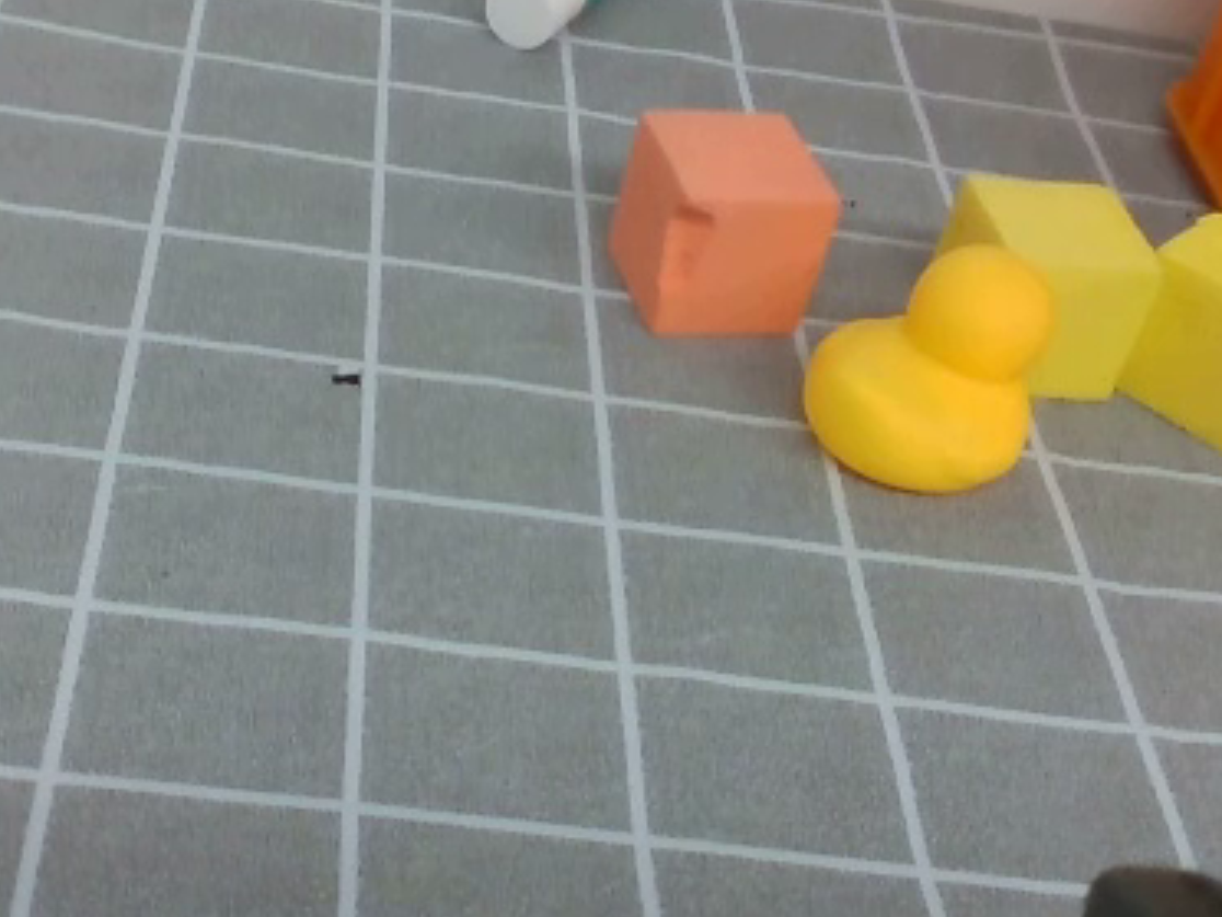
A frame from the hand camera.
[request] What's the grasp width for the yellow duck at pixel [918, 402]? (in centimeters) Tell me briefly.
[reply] To grasp the yellow duck at pixel [918, 402], the gripper must open about 4.3 cm.
